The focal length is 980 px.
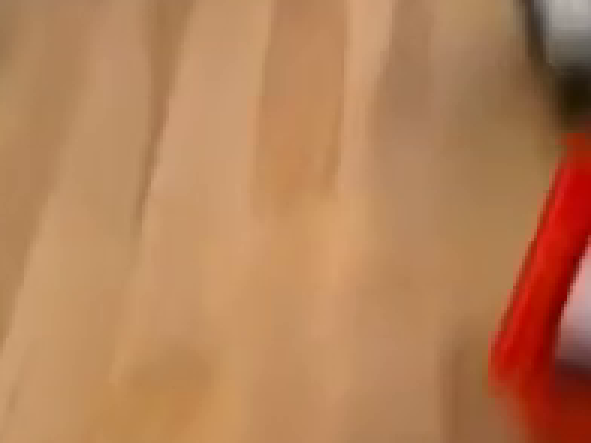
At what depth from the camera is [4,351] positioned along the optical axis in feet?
1.339

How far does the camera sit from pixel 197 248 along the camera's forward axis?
43.1 cm

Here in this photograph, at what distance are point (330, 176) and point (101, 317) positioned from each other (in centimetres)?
11.7

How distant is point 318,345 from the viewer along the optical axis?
383 millimetres

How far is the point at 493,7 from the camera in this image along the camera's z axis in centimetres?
52.0

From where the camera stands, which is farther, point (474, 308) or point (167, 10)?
point (167, 10)

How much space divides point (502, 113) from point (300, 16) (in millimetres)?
133

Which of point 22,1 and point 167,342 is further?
point 22,1

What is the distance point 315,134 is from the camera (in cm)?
47.2

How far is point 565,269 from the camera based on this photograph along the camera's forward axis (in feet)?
1.136

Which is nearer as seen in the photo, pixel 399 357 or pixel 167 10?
pixel 399 357

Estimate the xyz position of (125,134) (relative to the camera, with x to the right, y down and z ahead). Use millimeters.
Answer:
(-79, -40, 492)

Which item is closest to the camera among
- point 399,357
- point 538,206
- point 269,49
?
point 399,357

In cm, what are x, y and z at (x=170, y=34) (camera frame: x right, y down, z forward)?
(-6.3, -9.6, 54.4)

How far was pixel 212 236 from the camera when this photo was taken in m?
0.434

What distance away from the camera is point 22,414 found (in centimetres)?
38.5

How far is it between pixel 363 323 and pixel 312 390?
35 millimetres

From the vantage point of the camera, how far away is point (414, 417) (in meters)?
0.353

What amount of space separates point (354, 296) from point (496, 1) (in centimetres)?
20.9

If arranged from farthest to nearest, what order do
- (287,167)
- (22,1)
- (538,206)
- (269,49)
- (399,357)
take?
(22,1) > (269,49) > (287,167) > (538,206) > (399,357)

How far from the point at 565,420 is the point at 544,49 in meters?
0.189

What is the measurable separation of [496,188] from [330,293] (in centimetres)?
8.9

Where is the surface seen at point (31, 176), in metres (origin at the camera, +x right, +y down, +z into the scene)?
(-0.120, -0.019, 0.481)
